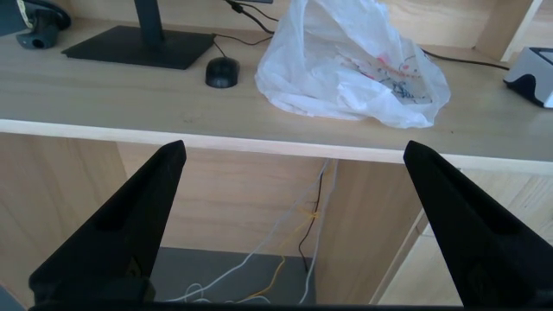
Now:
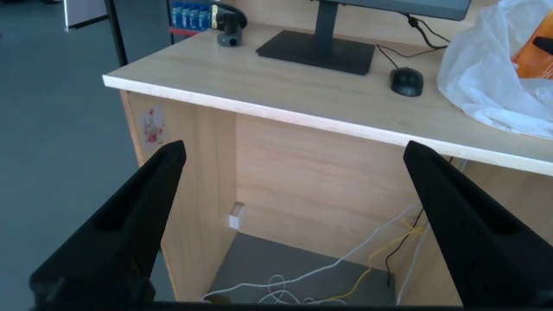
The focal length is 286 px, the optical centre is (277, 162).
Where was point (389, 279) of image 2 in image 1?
[305, 264]
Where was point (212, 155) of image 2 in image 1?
[75, 172]
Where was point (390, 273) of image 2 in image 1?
[305, 258]
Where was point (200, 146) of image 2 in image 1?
[49, 164]
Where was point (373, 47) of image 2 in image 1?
[212, 37]
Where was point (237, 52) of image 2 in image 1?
[42, 55]
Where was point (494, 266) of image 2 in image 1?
on the gripper
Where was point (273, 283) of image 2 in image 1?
[189, 294]
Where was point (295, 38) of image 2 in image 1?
[125, 34]
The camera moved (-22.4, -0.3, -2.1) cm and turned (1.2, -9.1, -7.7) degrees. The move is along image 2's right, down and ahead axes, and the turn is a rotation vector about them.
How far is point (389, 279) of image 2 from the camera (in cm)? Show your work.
Same point in image 1: (305, 264)
Lens distortion: small
Corrected for the turn = (305, 264) rotated by (-1.2, 9.1, 7.7) degrees = (337, 279)
Disparity in x = 337 - 389 = -52 px
Pixels from centre = 337 - 277 = 60 px
Depth = (focal length × move right - pixels from centre × move ahead) / disparity = (286 × (-22.4) - 60 × (-2.1)) / (-52) = (-6406.4 - (-126)) / (-52) = -6280.4 / (-52) = 120.8 cm
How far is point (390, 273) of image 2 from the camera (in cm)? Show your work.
Same point in image 1: (305, 258)
Lens distortion: small
Corrected for the turn = (305, 258) rotated by (-1.2, 9.1, 7.7) degrees = (338, 273)
Disparity in x = 338 - 390 = -52 px
Pixels from centre = 338 - 277 = 61 px
Depth = (focal length × move right - pixels from centre × move ahead) / disparity = (286 × (-22.4) - 61 × (-2.1)) / (-52) = (-6406.4 - (-128.1)) / (-52) = -6278.3 / (-52) = 120.7 cm
